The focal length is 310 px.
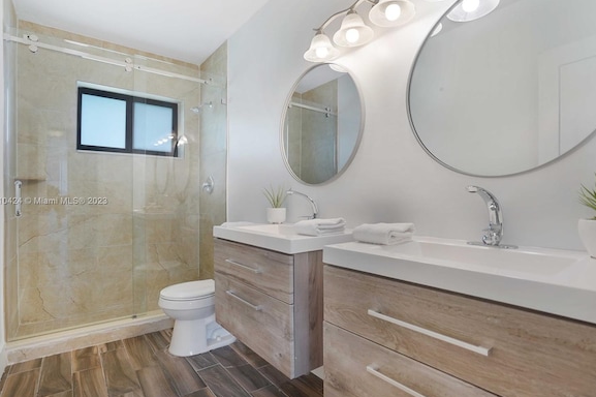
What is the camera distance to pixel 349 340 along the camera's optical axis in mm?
1001

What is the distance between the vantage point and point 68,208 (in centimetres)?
255

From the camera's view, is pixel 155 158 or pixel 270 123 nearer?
pixel 270 123

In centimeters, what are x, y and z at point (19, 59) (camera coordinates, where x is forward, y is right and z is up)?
(232, -204, 102)

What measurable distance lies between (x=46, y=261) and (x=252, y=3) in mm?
2535

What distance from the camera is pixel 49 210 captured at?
248 cm

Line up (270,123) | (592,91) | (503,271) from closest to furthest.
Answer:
(503,271)
(592,91)
(270,123)

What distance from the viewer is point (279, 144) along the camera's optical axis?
215 centimetres

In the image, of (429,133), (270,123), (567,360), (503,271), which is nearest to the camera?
(567,360)

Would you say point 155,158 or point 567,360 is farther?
point 155,158

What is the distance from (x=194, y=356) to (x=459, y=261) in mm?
1773

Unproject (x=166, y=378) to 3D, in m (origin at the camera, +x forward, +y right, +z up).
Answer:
(1.79, -0.75, -1.04)

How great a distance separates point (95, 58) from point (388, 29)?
2406mm

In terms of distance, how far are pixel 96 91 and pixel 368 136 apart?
2474 mm

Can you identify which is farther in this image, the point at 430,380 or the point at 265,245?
the point at 265,245

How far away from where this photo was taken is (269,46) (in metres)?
2.28

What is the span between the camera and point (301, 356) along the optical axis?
1288mm

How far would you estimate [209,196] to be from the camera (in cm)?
295

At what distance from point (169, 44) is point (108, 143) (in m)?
1.07

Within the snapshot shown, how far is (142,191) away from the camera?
275cm

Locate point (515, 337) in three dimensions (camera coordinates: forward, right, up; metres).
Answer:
(0.64, 0.46, -0.29)

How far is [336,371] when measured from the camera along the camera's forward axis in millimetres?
1045

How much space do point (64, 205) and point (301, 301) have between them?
229 cm
